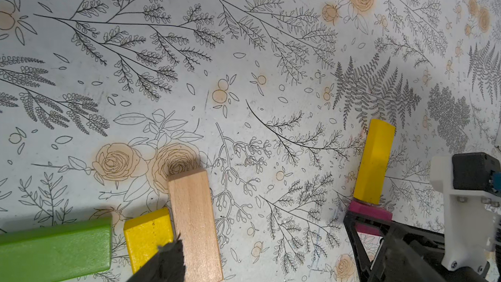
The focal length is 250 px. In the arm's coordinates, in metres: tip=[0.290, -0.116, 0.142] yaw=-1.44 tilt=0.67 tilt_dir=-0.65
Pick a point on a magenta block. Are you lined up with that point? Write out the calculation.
Magenta block: at (371, 213)
Where the gripper would land if it went straight down: (204, 175)
Gap right in the picture ≈ 0.185 m
Gap up in the picture ≈ -0.062 m
Picture right, in the arm's axes = (cos(yaw), sin(yaw)) = (cos(-1.44), sin(-1.44)) = (0.130, -0.991)
Picture up, in the arm's axes = (-sin(yaw), cos(yaw)) = (0.991, 0.130)
Move = gap right × picture right + gap up × picture up = 0.185 × (0.130, -0.991) + (-0.062) × (0.991, 0.130) = (-0.037, -0.191) m
Target = tip + move = (0.290, -0.116) + (-0.037, -0.191) = (0.253, -0.307) m
Length of the move = √((-0.037)² + (-0.191)²) = 0.195 m
Lined up (within 0.02 m)? 0.195 ≥ 0.02, so no
